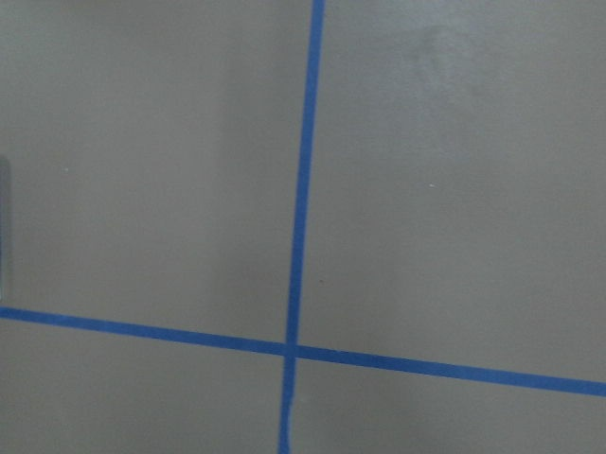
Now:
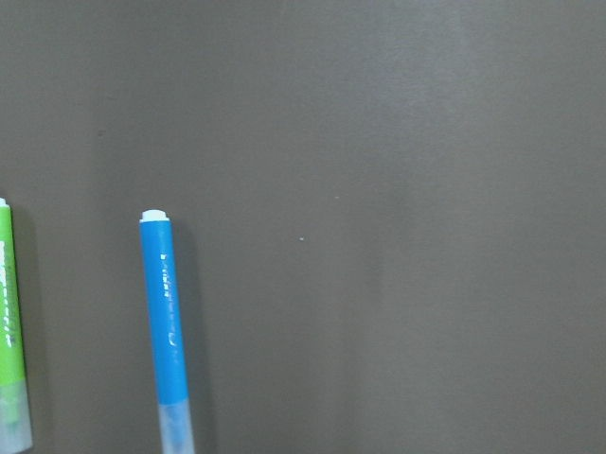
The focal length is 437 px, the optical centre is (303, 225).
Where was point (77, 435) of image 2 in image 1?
out of view
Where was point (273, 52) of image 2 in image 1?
[62, 56]
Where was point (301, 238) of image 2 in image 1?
[68, 170]
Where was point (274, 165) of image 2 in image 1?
[57, 125]
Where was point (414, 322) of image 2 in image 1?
[126, 223]
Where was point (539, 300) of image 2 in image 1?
[199, 214]
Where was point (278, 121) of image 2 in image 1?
[62, 98]
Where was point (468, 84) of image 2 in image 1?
[171, 78]
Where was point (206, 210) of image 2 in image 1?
[19, 151]
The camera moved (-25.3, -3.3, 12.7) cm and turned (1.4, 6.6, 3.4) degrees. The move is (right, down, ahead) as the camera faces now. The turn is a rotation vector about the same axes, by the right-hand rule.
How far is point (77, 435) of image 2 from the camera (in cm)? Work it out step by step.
Match in image 1: out of view, so can't triangulate
Estimated depth ≈ 23.2 cm
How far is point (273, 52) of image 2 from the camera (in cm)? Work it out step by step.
Match in image 1: (62, 56)
Lens distortion: small
Corrected for the turn = (62, 56) rotated by (-1.4, -6.6, -3.4) degrees = (-16, 73)
Disparity in x = -16 - 273 = -289 px
Pixels from centre = -16 - 303 = -319 px
Depth = (focal length · move right - pixels from centre · move ahead) / disparity = (437 · (-25.3) - (-319) · 12.7) / (-289) = (-11056.1 - (-4051.3)) / (-289) = -7004.8 / (-289) = 24.2 cm
